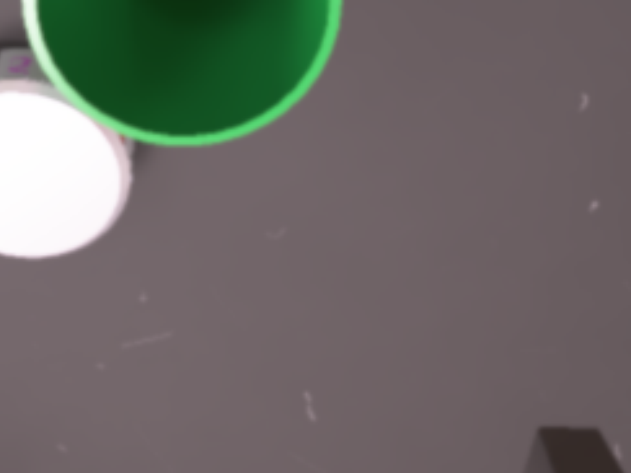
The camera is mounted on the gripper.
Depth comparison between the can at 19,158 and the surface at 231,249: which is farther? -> the surface at 231,249
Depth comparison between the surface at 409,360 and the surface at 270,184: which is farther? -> the surface at 409,360
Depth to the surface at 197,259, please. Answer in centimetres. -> 46.5 cm
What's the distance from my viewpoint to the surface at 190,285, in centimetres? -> 47.4 cm
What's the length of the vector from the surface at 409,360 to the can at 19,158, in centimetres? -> 23.3 cm
